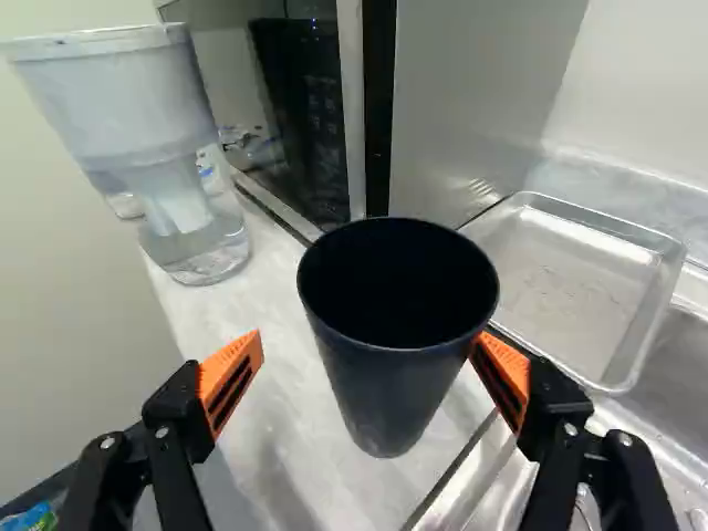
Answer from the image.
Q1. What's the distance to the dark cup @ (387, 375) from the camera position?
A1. Approximately 101 mm.

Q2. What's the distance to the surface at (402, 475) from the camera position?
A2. Approximately 197 mm.

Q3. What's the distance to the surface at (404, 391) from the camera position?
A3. Approximately 111 mm.

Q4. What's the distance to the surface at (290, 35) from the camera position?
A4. Approximately 201 mm.

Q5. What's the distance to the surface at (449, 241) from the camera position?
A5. Approximately 141 mm.

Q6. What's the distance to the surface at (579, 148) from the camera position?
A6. Approximately 427 mm.

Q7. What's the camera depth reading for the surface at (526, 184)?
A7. Approximately 486 mm.

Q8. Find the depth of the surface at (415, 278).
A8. Approximately 168 mm.

